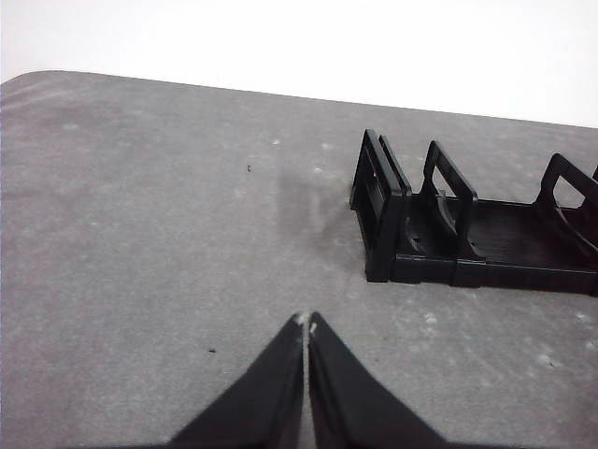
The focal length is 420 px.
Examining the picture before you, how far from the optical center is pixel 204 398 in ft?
0.749

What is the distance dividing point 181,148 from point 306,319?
29.0 cm

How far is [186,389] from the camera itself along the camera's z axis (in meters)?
0.232

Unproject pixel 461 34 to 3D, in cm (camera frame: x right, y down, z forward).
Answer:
(24.4, -30.1, 67.3)

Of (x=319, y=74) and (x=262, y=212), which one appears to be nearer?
(x=262, y=212)

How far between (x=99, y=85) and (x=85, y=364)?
20.60 inches

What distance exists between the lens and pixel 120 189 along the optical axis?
396 millimetres

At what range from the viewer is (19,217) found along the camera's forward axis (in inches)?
13.45

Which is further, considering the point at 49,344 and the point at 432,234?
the point at 432,234

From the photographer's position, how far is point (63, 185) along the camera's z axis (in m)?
0.389

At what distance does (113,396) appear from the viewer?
22.4cm

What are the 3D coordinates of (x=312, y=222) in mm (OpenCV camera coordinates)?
(6, -2, 388)

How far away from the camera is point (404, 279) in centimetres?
33.0

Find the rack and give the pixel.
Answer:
(467, 235)

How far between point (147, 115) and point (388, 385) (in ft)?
1.530

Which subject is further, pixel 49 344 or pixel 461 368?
pixel 461 368

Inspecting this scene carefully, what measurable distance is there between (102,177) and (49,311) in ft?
0.587

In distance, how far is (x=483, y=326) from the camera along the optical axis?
0.301 m
